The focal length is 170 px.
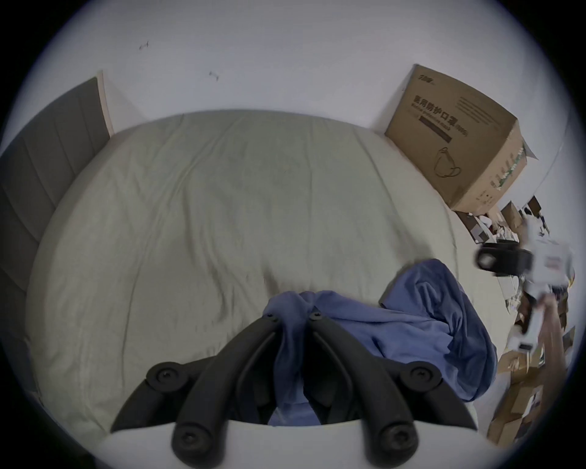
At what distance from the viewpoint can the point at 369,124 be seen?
76.8 centimetres

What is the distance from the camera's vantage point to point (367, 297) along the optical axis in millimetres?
240

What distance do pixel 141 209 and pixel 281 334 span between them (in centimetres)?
34.6

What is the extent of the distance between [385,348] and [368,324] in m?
0.04

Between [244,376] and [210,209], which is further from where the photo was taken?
[210,209]

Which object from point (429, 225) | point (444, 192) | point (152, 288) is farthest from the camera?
point (444, 192)

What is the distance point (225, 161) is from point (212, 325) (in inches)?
13.58

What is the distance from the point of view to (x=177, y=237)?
0.24m

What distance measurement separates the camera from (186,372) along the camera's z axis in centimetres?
4.7

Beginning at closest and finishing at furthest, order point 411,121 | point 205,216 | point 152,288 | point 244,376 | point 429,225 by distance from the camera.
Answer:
point 244,376 < point 152,288 < point 205,216 < point 429,225 < point 411,121

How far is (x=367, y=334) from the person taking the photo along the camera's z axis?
0.621 ft

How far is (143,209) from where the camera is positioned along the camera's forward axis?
0.827ft

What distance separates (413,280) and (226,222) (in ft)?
1.10

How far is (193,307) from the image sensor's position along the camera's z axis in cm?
18.8

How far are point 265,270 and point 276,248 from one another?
4.0 cm

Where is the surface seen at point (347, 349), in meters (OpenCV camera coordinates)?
(0.023, 0.048, 0.061)

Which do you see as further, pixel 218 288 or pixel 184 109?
pixel 184 109

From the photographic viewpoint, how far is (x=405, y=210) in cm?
39.0

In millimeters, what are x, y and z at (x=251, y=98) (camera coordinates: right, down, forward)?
(-182, -597, 589)

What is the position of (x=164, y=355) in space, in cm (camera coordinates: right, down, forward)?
(-16.0, 15.0, 14.2)

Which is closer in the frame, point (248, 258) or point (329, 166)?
point (248, 258)

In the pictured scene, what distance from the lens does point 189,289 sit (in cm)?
20.0

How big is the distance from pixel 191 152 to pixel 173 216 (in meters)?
0.22
